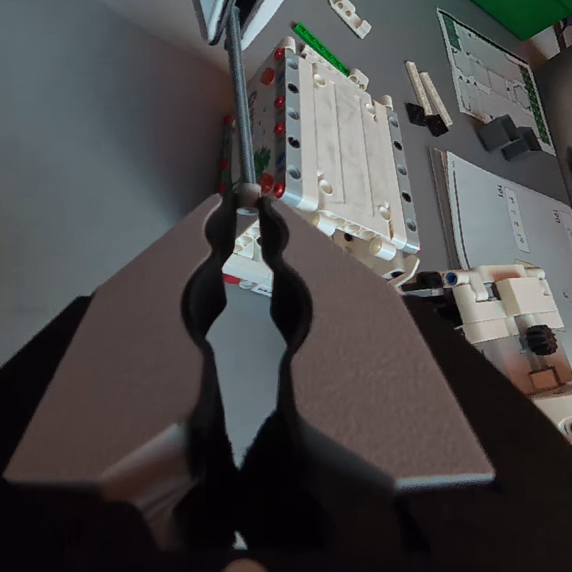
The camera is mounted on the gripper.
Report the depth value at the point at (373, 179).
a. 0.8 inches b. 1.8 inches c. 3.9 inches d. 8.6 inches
d.
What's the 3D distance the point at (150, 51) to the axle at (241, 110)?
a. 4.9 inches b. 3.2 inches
a.
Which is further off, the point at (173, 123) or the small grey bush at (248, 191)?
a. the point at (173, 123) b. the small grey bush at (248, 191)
a.
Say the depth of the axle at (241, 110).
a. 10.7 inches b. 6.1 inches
b.
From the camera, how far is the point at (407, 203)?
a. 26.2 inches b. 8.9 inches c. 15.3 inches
b.
